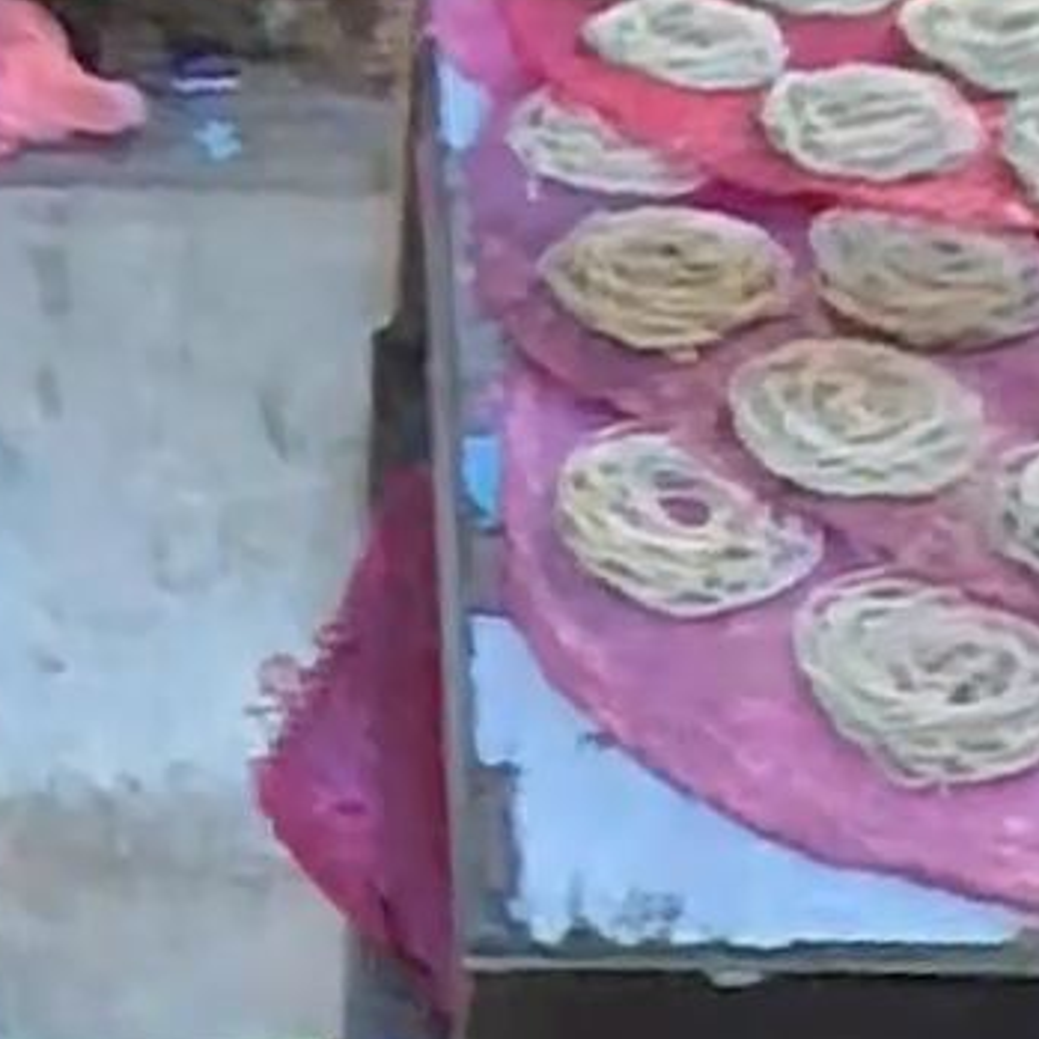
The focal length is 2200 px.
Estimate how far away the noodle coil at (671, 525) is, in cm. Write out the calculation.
Opposite edges: (570, 451), (785, 594)
True size ≈ 7.1 cm
Size in pixels = √((785 - 570)² + (594 - 451)²) = 258 px
Depth = focal length × true size / size in pixels = 2200 × 7.1 / 258 = 60.5 cm
